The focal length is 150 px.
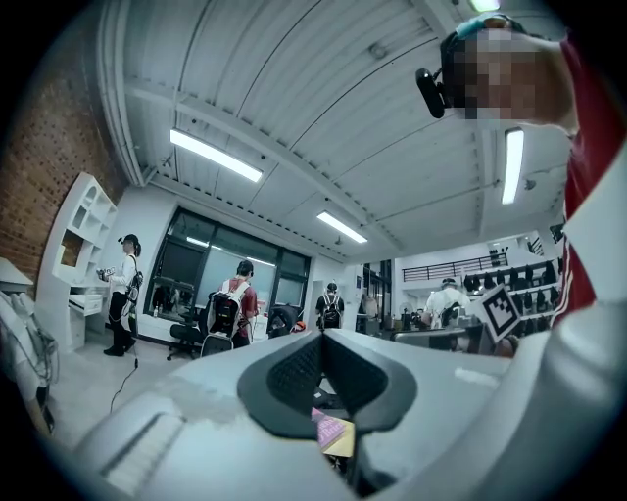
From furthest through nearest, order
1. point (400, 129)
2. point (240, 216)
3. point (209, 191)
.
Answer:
point (240, 216)
point (209, 191)
point (400, 129)

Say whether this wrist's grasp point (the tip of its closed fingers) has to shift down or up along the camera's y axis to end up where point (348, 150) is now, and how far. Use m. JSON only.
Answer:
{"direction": "up", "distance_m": 1.268}

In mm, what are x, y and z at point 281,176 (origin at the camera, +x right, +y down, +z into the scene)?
(-530, -1150, 1971)

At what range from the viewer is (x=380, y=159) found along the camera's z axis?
150.6 centimetres

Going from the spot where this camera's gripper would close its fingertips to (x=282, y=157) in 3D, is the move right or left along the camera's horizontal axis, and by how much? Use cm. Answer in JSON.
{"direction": "left", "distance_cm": 40.7}

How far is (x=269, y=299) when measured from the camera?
11.061 ft

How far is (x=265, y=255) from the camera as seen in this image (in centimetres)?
352.5

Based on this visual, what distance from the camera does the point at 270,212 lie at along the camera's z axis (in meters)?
2.90

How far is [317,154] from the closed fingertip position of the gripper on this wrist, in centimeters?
194.5

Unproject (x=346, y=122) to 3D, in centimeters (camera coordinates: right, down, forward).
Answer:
(28.2, -133.0, 117.3)

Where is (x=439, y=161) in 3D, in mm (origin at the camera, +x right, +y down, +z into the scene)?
(1460, -1129, 1305)

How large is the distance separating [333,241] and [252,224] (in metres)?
2.05

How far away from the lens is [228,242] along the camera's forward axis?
299.3 cm

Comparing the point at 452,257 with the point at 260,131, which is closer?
the point at 260,131

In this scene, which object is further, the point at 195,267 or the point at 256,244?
the point at 256,244

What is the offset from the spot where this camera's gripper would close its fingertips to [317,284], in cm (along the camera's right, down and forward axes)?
(-1.2, 69.4, 364.3)

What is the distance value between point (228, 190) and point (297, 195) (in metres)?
1.28

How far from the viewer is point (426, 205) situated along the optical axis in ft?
6.76

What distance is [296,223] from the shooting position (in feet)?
10.60

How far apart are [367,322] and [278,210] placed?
4310 millimetres

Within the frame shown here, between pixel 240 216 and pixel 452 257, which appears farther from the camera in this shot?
pixel 452 257

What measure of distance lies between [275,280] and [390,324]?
4.96m

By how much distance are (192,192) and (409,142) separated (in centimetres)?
352.8

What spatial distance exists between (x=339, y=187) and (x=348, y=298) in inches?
127.83

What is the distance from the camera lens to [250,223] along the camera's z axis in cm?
294.9

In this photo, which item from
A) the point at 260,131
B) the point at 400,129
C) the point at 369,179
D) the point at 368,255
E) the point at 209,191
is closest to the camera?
the point at 400,129

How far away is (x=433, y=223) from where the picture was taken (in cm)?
244.5
